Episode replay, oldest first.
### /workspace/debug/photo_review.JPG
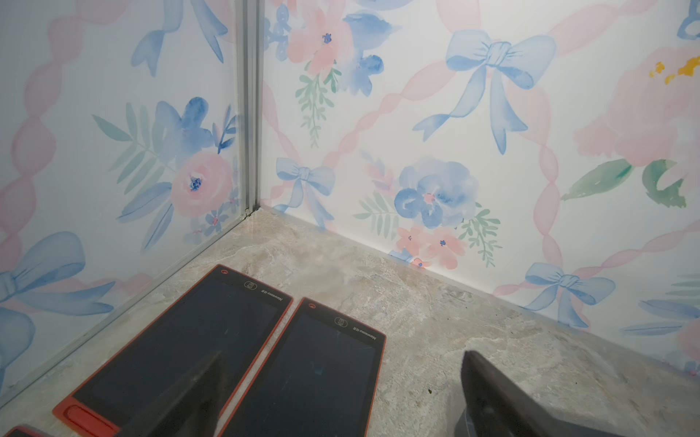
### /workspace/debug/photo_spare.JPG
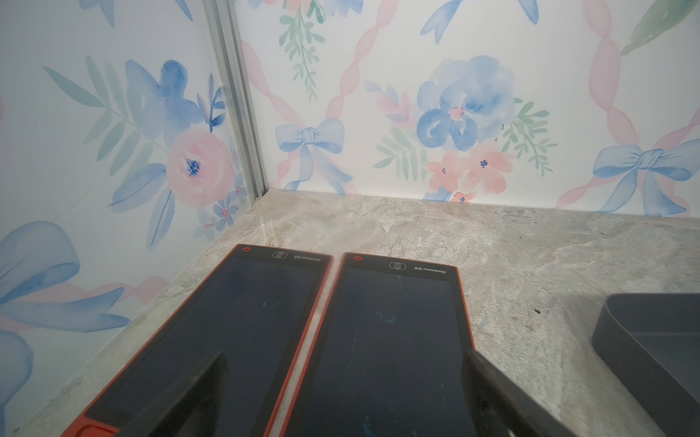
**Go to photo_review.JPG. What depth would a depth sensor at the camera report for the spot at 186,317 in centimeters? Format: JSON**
{"value_cm": 33.6}

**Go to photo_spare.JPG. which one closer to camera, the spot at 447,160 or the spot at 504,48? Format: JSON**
{"value": "spot at 504,48"}

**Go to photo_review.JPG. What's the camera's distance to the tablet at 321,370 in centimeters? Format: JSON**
{"value_cm": 31.9}

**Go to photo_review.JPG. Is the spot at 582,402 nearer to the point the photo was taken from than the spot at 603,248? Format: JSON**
{"value": true}

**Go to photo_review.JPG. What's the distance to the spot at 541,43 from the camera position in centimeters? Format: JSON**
{"value_cm": 35.0}

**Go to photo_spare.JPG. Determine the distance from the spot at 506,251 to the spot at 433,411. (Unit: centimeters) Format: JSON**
{"value_cm": 23.3}

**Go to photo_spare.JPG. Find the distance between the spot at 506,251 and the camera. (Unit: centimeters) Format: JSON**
{"value_cm": 32.8}

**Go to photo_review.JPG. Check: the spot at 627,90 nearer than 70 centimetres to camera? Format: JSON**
{"value": true}

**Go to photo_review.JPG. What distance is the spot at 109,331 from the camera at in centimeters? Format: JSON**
{"value_cm": 30.5}

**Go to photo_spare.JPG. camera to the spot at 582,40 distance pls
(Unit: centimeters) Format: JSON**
{"value_cm": 34.5}

